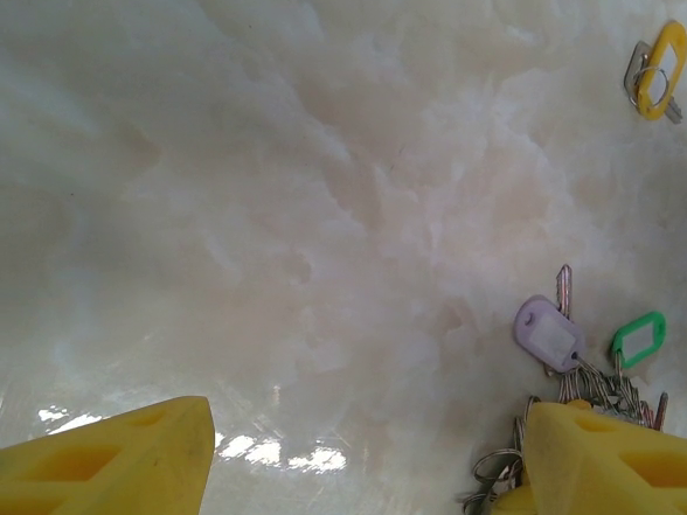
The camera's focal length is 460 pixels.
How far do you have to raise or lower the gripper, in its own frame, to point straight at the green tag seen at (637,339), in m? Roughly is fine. 0.08 down
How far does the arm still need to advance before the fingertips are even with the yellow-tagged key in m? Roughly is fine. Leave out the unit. 0.16
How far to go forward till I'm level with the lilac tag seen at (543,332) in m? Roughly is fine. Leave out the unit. 0.10
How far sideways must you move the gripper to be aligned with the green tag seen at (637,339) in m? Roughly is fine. 0.14 to the right
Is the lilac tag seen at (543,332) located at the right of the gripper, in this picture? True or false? true
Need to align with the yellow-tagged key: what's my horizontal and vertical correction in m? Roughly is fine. 0.14 to the right, 0.06 up
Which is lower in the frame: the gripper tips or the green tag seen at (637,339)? the gripper tips
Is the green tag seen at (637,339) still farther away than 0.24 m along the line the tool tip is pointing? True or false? false
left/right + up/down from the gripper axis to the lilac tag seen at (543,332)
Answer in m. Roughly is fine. 0.08 to the right, 0.05 down
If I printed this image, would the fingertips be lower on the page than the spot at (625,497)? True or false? false
